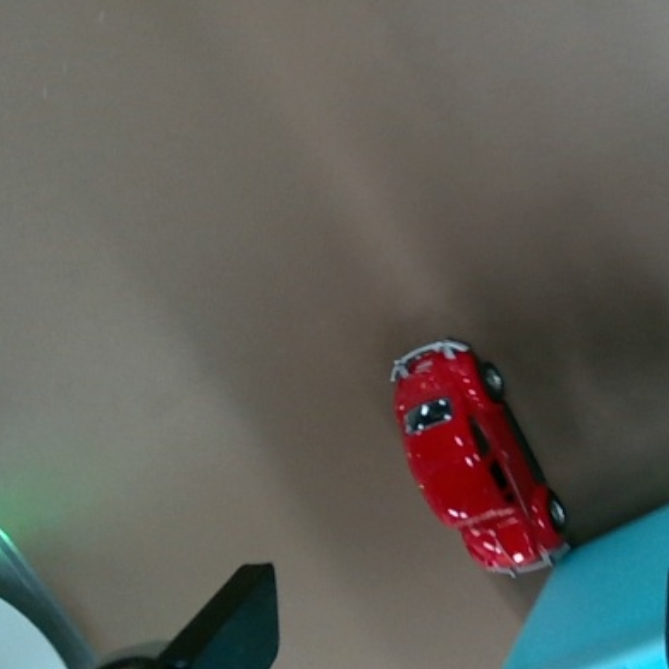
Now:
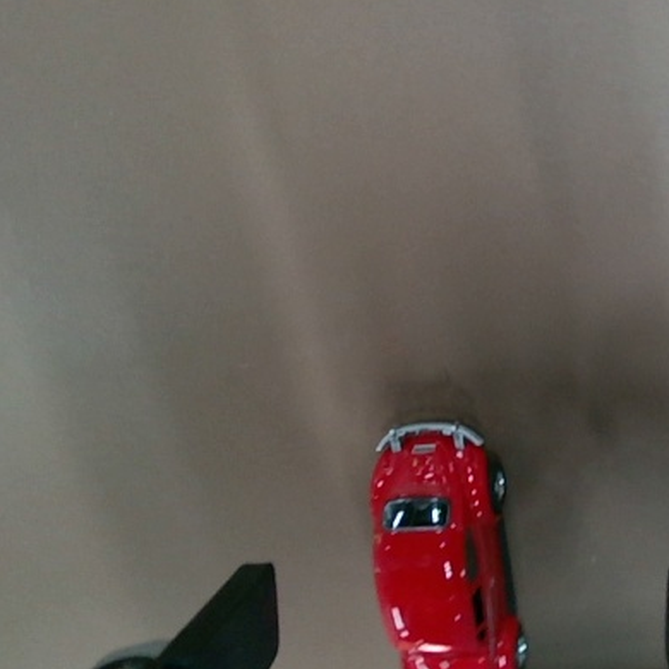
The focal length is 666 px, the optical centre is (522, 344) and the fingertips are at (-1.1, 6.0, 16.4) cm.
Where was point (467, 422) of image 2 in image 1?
[454, 338]
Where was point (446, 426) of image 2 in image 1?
[436, 344]
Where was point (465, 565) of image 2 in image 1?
[477, 445]
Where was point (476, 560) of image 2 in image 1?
[484, 439]
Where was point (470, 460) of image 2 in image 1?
[461, 364]
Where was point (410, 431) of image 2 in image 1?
[410, 357]
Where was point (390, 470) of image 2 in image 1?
[404, 393]
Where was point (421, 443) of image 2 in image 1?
[420, 364]
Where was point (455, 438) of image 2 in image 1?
[444, 351]
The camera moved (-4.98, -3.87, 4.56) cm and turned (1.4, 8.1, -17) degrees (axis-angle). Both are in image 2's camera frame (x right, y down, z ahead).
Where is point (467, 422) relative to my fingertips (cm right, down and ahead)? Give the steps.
Same point in image 1: (454, 338)
Lens distortion: small
With the camera's turn undone = (454, 338) rotated by (-1.4, -8.1, 17) degrees = (361, 320)
Disparity in x = 361 − 467 = -106 px
Pixels from centre = 361 − 522 = -161 px
Depth = (focal length × move right − pixels from centre × move ahead) ÷ disparity = (666 × (-4.98) − (-161) × 4.56) ÷ (-106) = (-3316.68 − (-734.16)) ÷ (-106) = -2582.52 ÷ (-106) = 24.4 cm
Right of the camera = (x − centre x) × depth ÷ focal length = (467 − 522) × 24.4 ÷ 666 = -2.0 cm
Down from the camera = (y − centre y) × depth ÷ focal length = (422 − 344) × 24.4 ÷ 666 = 2.9 cm
Offset = (right, down, depth) − fingertips = (-2.0, 2.9, 24.4) − (-1.1, 6.0, 16.4) = (-0.9, -3.1, 8.0) cm
Between the fingers? no
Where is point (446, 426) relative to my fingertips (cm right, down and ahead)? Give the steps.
Same point in image 1: (436, 344)
Lens distortion: small
With the camera's turn undone = (436, 344) rotated by (-1.4, -8.1, 17) degrees = (341, 320)
Disparity in y = 320 − 426 = -106 px
Pixels from centre = 320 − 344 = -24 px
Depth = (focal length × move down − pixels from centre × move ahead) ÷ disparity = (666 × (-3.87) − (-24) × 4.56) ÷ (-106) = (-2577.42 − (-109.44)) ÷ (-106) = -2467.98 ÷ (-106) = 23.3 cm
Right of the camera = (x − centre x) × depth ÷ focal length = (446 − 522) × 23.3 ÷ 666 = -2.7 cm
Down from the camera = (y − centre y) × depth ÷ focal length = (426 − 344) × 23.3 ÷ 666 = 2.9 cm
Offset = (right, down, depth) − fingertips = (-2.7, 2.9, 23.3) − (-1.1, 6.0, 16.4) = (-1.6, -3.1, 6.9) cm
Between the fingers? no
